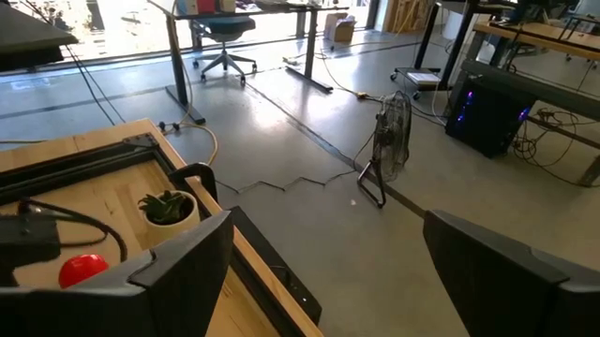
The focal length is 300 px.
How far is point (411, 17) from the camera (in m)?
5.43
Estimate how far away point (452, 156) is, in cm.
238.6
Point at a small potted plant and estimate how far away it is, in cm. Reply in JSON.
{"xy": [170, 209], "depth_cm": 43.9}
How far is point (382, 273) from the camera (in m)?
1.48
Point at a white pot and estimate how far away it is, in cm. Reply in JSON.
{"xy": [161, 232], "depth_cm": 42.5}
